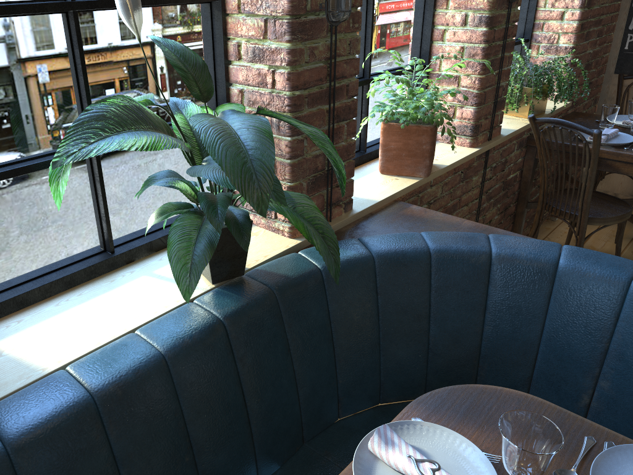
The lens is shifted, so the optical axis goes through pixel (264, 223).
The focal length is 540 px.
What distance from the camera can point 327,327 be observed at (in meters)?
1.50

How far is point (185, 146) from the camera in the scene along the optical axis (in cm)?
115

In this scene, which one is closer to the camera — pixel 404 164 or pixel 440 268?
pixel 440 268

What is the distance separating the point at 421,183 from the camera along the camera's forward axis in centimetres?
210

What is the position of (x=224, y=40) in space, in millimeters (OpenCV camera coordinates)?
(-116, -524, 1560)

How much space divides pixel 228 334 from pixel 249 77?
728mm

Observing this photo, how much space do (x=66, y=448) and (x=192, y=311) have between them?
41 centimetres

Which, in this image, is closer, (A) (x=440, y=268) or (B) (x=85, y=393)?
(B) (x=85, y=393)

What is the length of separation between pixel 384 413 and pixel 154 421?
77cm

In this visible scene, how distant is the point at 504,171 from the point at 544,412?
6.09 feet

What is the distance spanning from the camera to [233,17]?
1.52 metres

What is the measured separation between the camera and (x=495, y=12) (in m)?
2.25

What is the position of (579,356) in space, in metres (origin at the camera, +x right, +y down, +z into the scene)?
(0.85, 0.36, 1.47)

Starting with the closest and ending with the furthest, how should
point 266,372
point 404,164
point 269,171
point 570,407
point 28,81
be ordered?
point 269,171, point 28,81, point 266,372, point 570,407, point 404,164

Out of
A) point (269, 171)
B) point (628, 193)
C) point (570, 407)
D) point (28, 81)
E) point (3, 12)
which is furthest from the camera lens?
point (628, 193)

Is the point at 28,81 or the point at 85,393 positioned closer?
the point at 85,393

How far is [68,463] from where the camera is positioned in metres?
1.01

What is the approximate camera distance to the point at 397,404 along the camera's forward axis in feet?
5.39

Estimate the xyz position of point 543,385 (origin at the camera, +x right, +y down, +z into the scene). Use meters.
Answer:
(0.79, 0.46, 1.54)

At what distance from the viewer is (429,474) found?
102cm

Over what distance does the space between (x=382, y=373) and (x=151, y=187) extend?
871 mm

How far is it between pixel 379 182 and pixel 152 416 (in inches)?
50.5

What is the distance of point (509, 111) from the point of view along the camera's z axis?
2.95 m
